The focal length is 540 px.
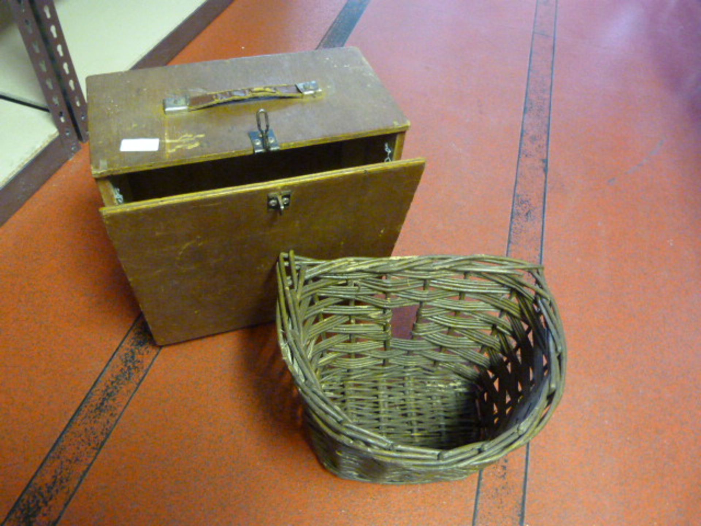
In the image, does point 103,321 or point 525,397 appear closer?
point 525,397

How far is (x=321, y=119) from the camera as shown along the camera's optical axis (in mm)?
1078

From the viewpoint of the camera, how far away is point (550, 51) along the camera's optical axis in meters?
2.46

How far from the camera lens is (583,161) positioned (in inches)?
75.7

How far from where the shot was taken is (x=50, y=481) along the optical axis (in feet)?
3.44

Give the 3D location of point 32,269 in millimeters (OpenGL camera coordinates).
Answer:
(-803, -15, -1361)

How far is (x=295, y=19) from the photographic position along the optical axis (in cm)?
234

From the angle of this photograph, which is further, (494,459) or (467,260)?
(467,260)

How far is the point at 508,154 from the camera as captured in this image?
1.89 metres

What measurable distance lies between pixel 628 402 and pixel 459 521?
54 cm

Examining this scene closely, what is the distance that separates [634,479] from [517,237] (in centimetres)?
71

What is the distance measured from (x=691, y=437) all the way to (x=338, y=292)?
93 cm

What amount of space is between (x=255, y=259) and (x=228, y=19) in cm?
164

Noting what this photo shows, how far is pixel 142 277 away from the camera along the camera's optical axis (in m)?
1.01

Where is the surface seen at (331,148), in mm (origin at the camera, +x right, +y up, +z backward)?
(-49, 289, -1363)

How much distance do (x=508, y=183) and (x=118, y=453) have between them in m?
1.37

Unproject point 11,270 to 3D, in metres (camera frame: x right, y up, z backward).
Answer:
(-0.85, -0.02, -1.35)

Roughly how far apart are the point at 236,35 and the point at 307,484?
1.80 metres

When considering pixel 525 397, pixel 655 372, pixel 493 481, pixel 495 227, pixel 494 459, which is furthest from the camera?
pixel 495 227

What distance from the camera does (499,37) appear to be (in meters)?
2.48

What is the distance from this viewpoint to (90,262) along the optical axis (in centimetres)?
139

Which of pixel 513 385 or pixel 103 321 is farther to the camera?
pixel 103 321

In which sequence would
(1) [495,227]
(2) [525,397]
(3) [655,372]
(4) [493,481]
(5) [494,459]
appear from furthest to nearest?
(1) [495,227] > (3) [655,372] > (4) [493,481] > (2) [525,397] > (5) [494,459]
